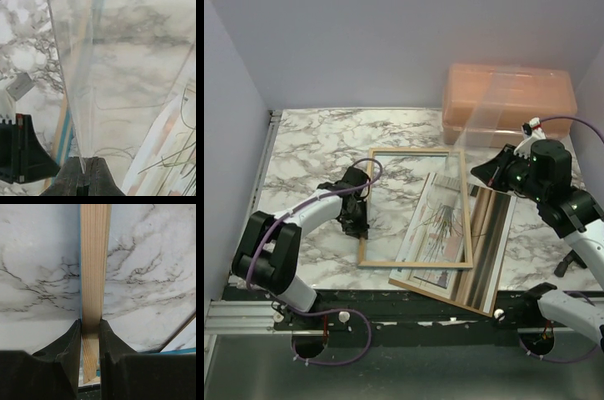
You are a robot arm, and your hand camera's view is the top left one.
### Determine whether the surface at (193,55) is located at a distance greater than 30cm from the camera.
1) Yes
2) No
1

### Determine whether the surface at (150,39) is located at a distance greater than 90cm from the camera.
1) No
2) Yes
1

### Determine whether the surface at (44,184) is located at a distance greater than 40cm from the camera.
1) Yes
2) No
1

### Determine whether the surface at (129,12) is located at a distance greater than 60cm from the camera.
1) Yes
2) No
2

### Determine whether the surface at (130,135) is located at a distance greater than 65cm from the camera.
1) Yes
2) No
2

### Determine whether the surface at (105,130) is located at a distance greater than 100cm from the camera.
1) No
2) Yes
1

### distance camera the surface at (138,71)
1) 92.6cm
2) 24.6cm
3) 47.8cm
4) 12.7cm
3

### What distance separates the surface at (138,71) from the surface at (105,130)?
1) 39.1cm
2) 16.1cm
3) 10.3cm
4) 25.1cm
3

